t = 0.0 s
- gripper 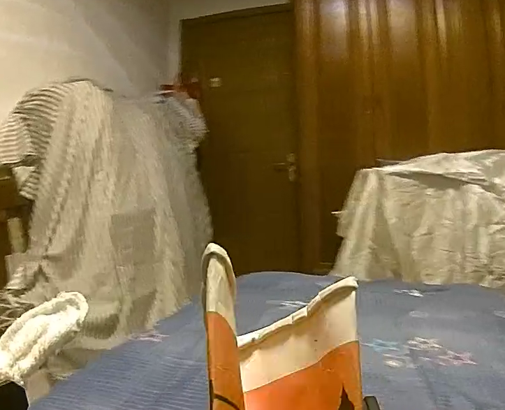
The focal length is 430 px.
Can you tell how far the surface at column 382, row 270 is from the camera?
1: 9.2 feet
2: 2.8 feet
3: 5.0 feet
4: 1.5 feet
3

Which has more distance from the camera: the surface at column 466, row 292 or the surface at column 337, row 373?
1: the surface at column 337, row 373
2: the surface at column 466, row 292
2

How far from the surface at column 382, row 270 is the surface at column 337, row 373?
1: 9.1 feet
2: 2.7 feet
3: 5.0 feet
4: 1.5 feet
3

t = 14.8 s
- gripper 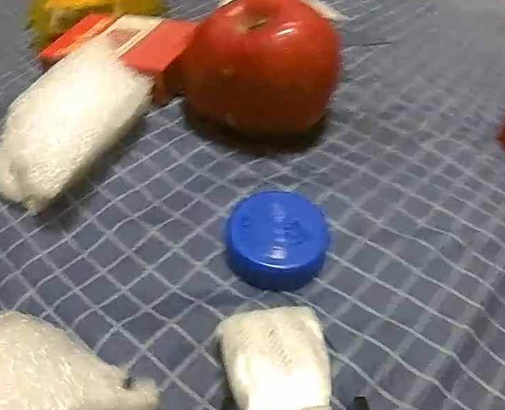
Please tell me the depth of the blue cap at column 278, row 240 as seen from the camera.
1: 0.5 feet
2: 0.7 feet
1

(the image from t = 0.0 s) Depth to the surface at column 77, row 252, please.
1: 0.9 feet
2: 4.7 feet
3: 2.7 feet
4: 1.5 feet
2

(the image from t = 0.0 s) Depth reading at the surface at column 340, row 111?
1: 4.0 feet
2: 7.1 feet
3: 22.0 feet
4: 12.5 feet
2

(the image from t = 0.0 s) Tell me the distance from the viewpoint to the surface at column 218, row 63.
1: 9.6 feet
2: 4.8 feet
1

